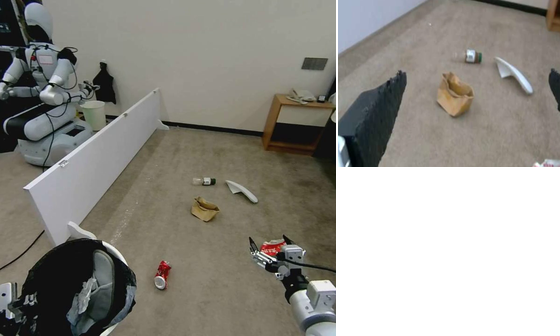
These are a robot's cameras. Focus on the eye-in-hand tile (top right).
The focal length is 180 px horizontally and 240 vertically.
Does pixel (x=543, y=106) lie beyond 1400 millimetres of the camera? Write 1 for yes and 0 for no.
0
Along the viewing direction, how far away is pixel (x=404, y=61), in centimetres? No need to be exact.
The depth is 99 centimetres.
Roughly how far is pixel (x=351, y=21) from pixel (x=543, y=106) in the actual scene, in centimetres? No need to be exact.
Around 105 centimetres, point to point.
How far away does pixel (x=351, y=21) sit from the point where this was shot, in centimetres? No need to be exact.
Around 101 centimetres.
